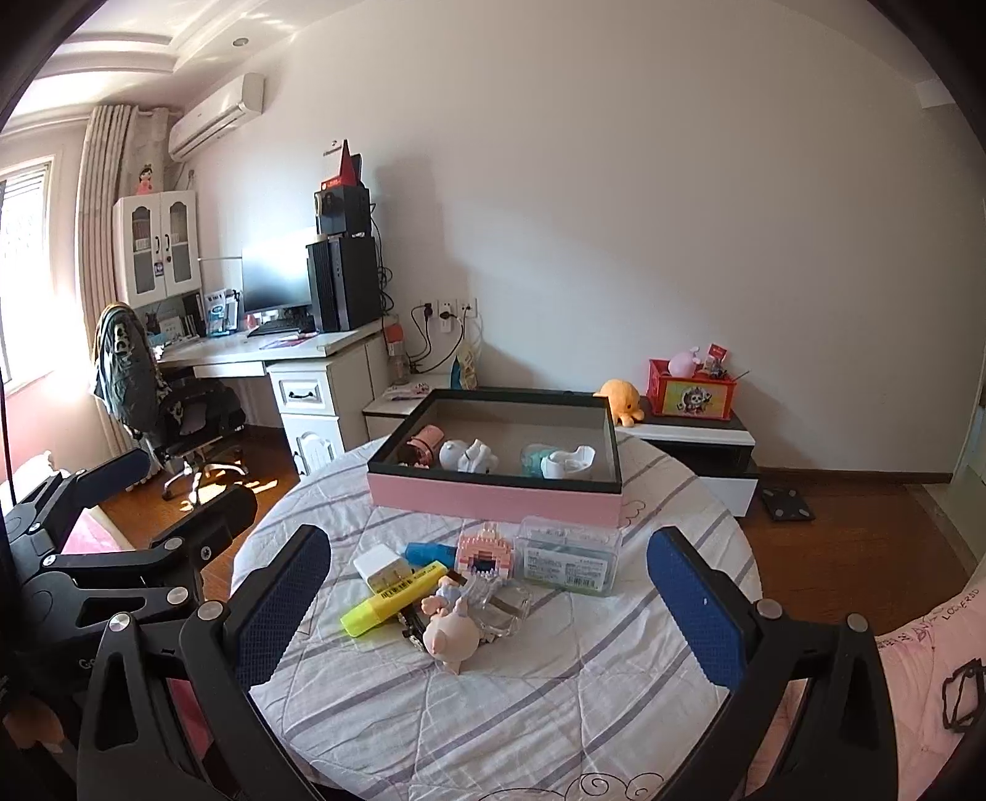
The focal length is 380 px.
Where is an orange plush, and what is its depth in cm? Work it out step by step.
Pixel: (621, 393)
Opposite edges: (608, 381), (636, 421)
Apparent span = √((636 − 608)² + (421 − 381)²) = 49 px
Physical span ≈ 17.4 cm
Depth = focal length × physical span / apparent span = 380 × 17.4 / 49 = 134.9 cm
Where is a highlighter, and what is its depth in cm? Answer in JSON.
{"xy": [388, 602], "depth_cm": 27.7}
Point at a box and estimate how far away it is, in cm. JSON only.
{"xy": [508, 421], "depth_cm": 60.6}
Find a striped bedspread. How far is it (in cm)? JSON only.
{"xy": [597, 699], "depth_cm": 20.6}
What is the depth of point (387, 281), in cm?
158.4
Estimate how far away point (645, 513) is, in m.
0.393
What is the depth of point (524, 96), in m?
1.120
